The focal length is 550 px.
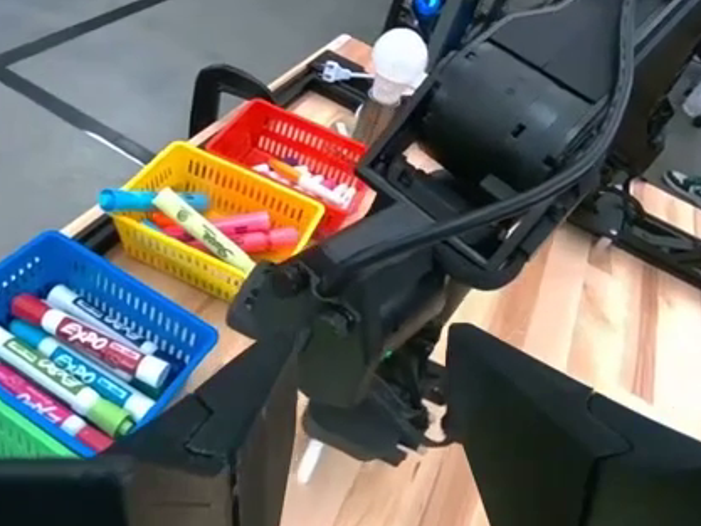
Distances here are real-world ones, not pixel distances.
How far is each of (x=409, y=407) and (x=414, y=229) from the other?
0.350 ft

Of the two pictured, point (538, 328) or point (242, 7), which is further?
point (242, 7)

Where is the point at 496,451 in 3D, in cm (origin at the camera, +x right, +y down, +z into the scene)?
(2.2, 2.9, 8.5)

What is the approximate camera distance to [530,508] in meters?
0.075

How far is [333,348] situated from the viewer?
0.216 metres

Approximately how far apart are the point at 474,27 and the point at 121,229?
2.482 m

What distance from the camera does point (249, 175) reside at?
0.487 metres

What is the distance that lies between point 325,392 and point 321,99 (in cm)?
54.4

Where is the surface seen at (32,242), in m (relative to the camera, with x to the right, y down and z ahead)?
(-0.224, -0.014, 0.373)

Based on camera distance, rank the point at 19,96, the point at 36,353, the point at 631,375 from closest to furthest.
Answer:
1. the point at 36,353
2. the point at 631,375
3. the point at 19,96

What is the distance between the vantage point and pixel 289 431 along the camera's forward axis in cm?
9.2

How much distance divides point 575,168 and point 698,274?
0.554m

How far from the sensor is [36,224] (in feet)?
4.856

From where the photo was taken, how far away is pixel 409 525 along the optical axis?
1.245ft

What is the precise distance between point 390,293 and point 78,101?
2006mm

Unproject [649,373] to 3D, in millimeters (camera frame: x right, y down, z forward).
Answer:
(291, 108, 542)

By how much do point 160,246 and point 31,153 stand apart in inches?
60.00

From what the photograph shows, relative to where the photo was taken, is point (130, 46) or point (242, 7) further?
point (242, 7)

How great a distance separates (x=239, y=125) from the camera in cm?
54.2

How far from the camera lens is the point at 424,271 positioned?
0.760ft

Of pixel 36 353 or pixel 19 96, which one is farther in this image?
pixel 19 96

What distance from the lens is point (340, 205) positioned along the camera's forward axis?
1.789 feet

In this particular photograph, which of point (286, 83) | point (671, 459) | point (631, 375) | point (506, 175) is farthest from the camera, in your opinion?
point (286, 83)
